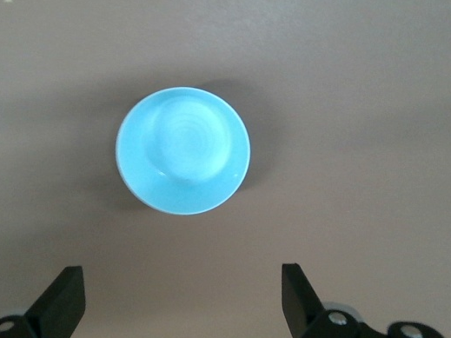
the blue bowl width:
12 cm
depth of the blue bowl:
35 cm
